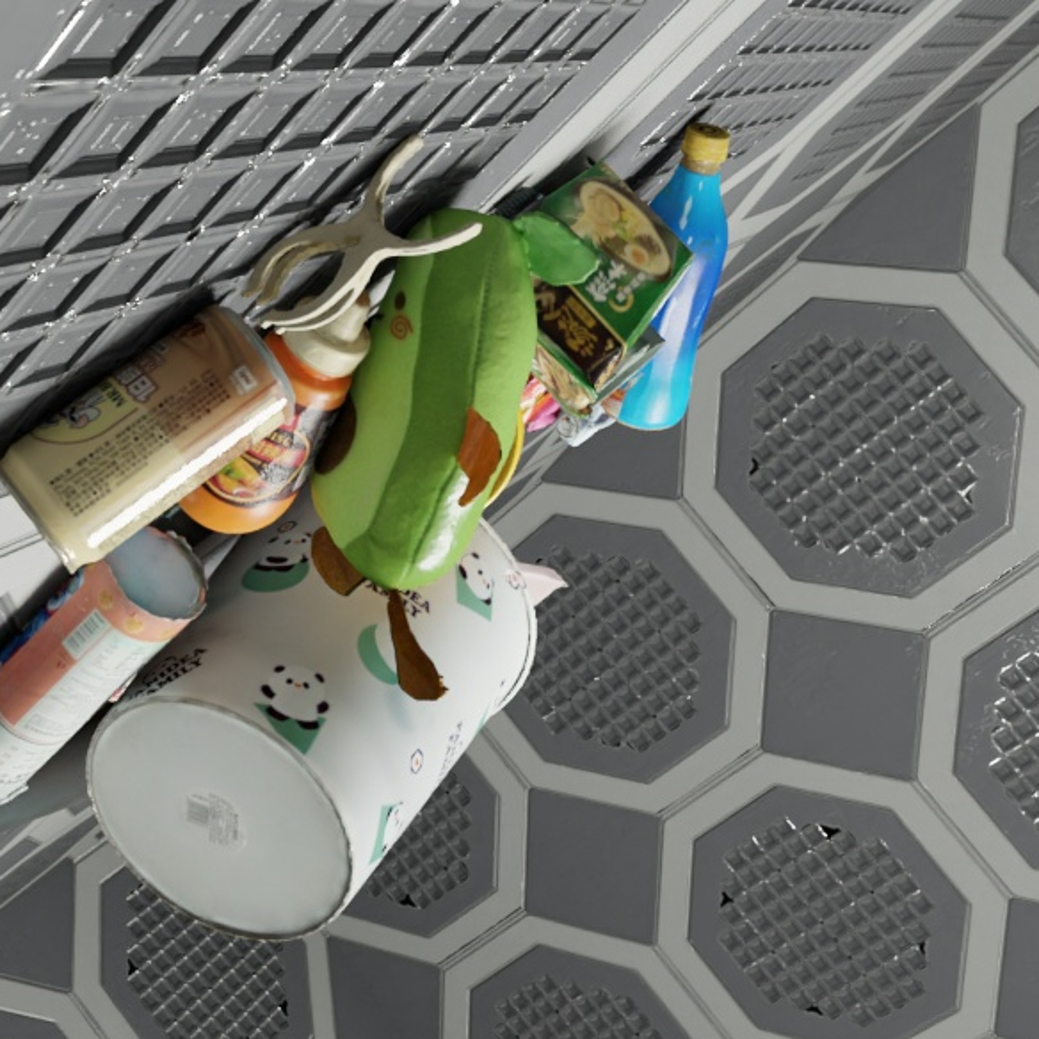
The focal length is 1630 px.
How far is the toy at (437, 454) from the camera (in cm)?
82.1
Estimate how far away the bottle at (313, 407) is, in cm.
79.8
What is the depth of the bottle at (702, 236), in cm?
113.5
